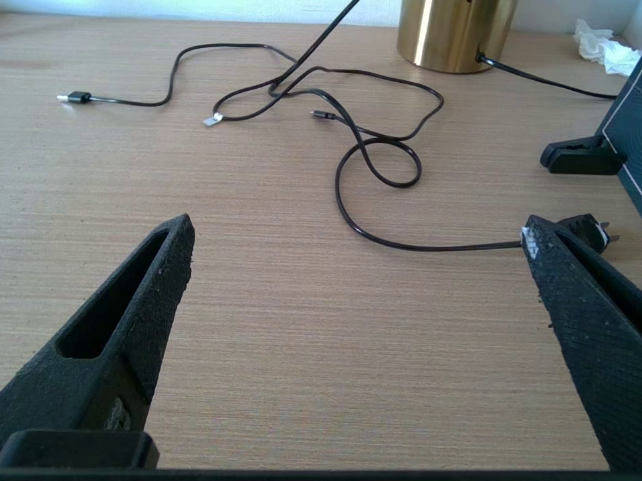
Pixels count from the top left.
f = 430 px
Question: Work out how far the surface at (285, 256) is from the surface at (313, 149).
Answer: about 0.12 m

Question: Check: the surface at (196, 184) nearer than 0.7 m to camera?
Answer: yes

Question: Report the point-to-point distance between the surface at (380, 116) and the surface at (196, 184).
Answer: about 0.18 m

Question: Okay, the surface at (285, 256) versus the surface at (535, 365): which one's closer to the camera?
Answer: the surface at (535, 365)

